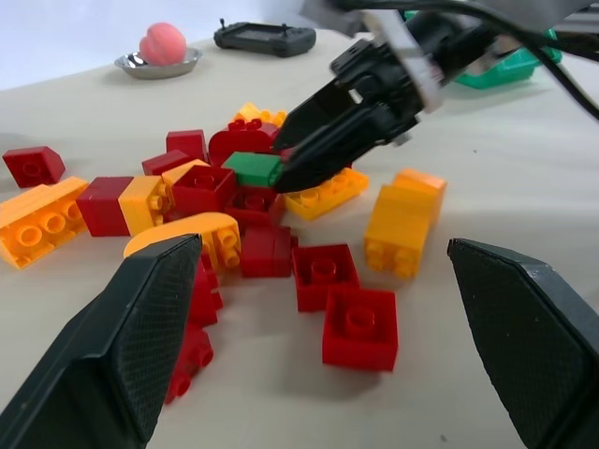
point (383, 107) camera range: 19.9 centimetres.
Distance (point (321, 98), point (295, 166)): 6.0 centimetres.
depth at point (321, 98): 25.0 centimetres.
